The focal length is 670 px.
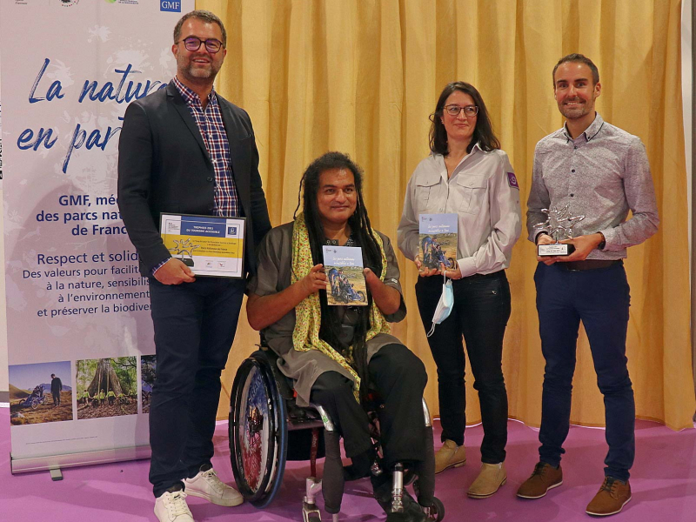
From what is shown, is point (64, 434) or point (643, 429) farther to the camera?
point (643, 429)

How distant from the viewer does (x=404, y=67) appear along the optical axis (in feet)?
12.1

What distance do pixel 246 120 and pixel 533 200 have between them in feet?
4.18

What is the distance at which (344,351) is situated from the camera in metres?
2.61

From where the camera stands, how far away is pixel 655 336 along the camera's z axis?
374 cm

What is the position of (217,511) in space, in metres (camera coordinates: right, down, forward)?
(-0.52, 1.01, 2.68)

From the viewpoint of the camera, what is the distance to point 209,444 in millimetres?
2865

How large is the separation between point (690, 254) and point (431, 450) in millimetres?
2294

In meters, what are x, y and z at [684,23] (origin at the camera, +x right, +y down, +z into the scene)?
(1.79, -1.26, 3.55)

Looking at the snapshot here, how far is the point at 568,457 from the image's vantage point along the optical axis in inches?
128

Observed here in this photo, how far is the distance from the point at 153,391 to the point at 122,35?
5.28 ft

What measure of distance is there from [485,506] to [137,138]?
1.99 metres

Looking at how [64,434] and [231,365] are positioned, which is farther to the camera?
[231,365]

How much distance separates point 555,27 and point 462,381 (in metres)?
2.03

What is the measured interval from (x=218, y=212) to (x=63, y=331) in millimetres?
1046

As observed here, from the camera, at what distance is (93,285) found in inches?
121

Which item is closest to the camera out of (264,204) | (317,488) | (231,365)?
(317,488)

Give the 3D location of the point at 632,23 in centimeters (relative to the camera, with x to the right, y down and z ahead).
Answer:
(151, -126, 355)

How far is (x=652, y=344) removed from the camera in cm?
375

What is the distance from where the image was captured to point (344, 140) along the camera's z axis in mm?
3648

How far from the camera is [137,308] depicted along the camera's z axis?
3139mm

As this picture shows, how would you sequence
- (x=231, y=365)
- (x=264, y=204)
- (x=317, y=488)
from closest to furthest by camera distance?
(x=317, y=488), (x=264, y=204), (x=231, y=365)

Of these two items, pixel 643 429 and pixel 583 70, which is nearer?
pixel 583 70
